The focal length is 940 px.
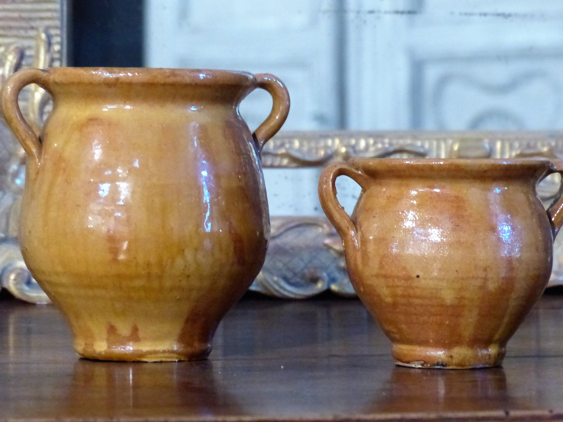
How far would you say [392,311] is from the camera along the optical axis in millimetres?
537

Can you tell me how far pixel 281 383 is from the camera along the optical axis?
0.48 m

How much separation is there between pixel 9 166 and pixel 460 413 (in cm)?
65

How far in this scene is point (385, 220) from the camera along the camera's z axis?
1.74 feet

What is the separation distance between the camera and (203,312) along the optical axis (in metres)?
0.57

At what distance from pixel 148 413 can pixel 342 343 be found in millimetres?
255

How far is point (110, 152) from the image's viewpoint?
548mm

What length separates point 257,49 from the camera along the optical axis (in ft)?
3.12

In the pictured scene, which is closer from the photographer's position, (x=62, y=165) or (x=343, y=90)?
(x=62, y=165)

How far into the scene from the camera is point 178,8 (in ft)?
3.10

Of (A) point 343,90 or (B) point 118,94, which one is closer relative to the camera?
(B) point 118,94

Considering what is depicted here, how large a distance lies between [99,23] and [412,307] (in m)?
0.54

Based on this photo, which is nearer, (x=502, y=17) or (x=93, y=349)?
(x=93, y=349)

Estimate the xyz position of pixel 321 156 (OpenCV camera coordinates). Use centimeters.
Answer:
(4, -5, 94)

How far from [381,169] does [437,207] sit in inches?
1.5

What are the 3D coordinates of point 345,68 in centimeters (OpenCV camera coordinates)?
(6, -14, 94)

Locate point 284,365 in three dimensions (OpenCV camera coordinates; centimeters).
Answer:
(0, 9, 54)

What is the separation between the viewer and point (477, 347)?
0.54 metres

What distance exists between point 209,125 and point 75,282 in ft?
0.40

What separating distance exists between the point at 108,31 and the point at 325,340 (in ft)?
1.45

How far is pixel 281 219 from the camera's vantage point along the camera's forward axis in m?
0.94
